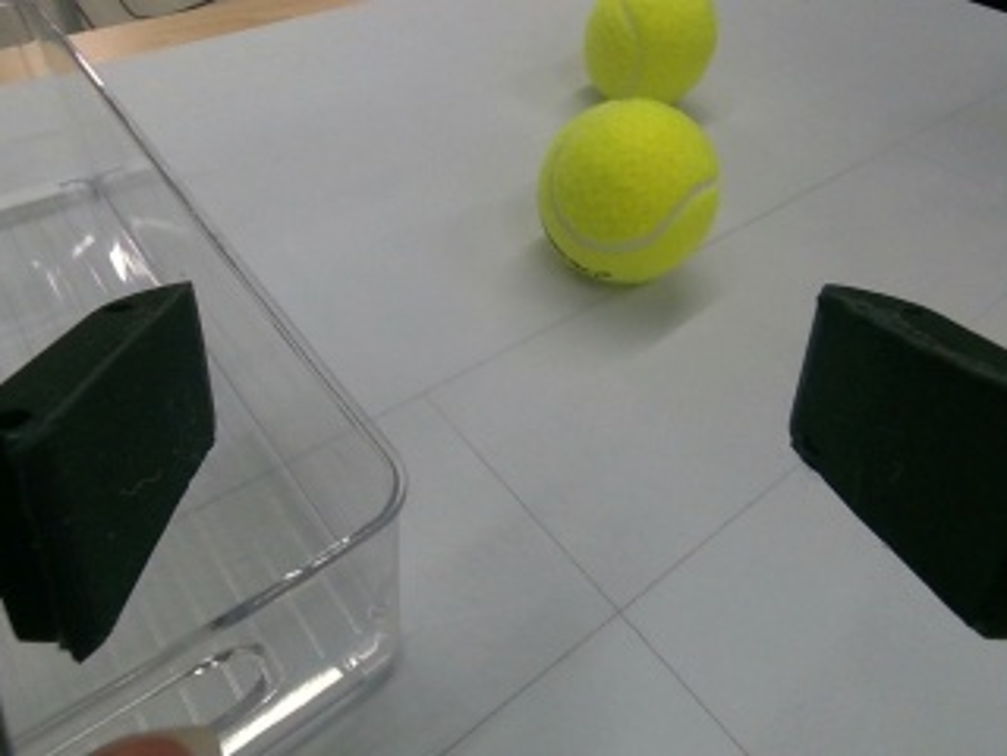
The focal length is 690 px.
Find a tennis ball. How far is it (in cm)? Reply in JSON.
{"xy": [627, 181], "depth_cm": 22.6}
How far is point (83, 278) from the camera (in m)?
0.253
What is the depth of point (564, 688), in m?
0.168
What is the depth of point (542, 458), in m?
0.214
